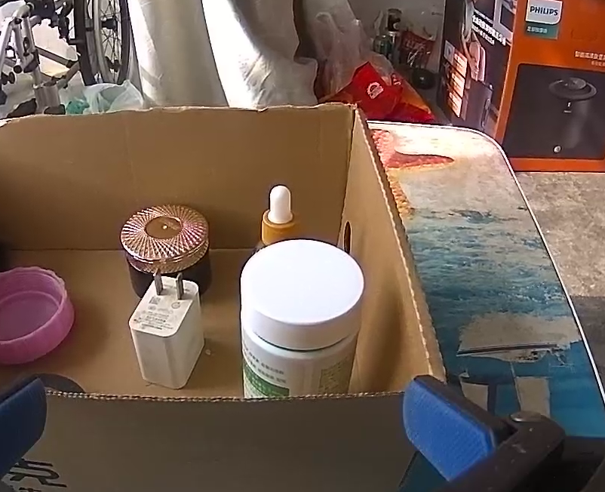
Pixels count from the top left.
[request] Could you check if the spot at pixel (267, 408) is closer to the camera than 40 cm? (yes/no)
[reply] yes
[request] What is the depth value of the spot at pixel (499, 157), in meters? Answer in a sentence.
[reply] The spot at pixel (499, 157) lies at roughly 0.550 m from the camera.
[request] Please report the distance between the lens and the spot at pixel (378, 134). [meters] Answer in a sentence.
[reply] Seen from the camera, the spot at pixel (378, 134) lies at a depth of 0.582 m.
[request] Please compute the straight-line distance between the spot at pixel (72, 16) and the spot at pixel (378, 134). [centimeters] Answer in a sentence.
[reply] As the crow flies, the spot at pixel (72, 16) to the spot at pixel (378, 134) is 112.5 cm.
